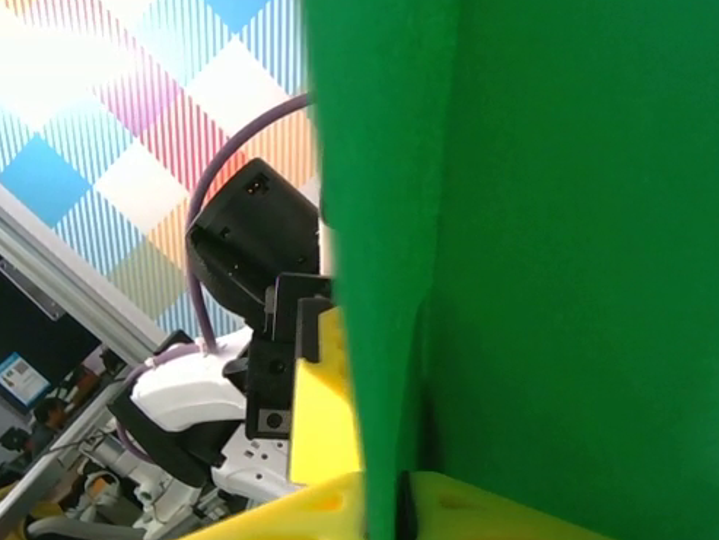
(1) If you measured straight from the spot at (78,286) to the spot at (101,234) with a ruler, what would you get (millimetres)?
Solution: That's roughly 89 millimetres.
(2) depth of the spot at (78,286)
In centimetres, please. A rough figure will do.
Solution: I'd estimate 72 centimetres.
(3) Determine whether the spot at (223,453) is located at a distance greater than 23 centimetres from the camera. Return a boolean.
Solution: True
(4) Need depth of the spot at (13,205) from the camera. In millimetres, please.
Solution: It's about 686 millimetres away.
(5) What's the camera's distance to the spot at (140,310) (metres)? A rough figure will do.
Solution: I'd say 0.72 metres.
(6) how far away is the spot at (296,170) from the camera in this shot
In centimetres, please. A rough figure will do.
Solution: That's 59 centimetres.
